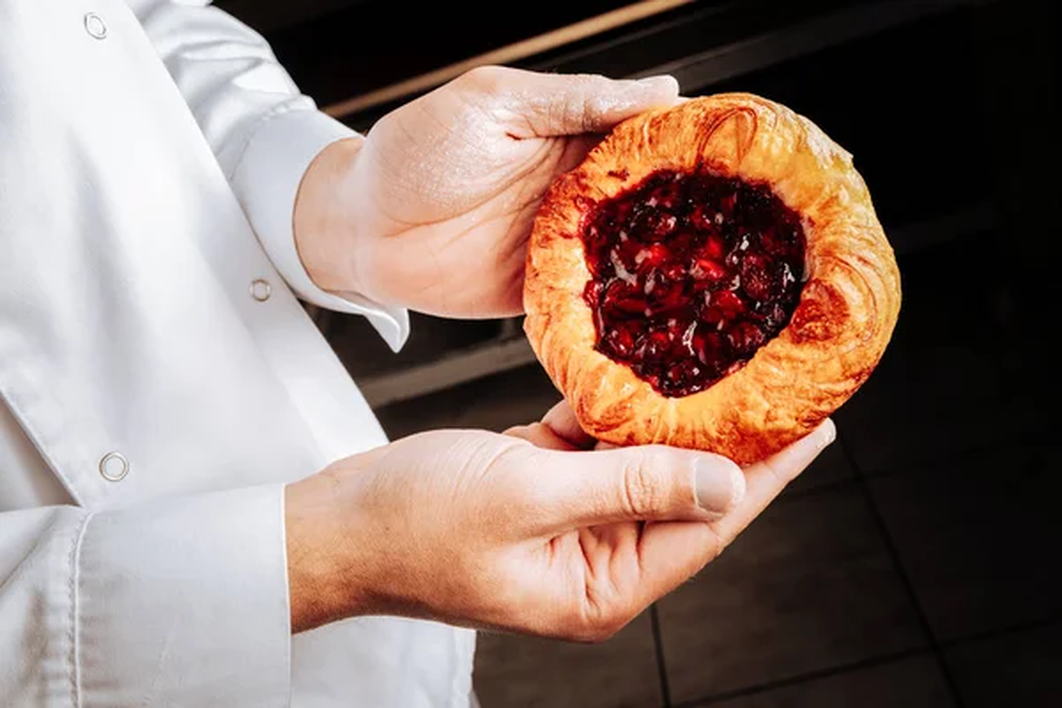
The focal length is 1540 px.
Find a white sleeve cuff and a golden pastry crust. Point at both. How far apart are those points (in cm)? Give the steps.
White sleeve cuff: pixel (277, 207), depth ≈ 58.6 cm
Golden pastry crust: pixel (786, 360), depth ≈ 48.9 cm
Difference across the image ≈ 18.6 cm
Depth difference = 58.6 - 48.9 = 9.7 cm
Straight-line distance = √(difference across the image² + depth difference²) = √(18.6² + 9.7²) = 21.0 cm
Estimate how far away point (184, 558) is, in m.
0.466
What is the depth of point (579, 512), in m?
0.464
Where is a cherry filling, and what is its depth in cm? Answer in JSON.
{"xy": [691, 277], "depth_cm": 51.2}
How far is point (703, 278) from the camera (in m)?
0.510
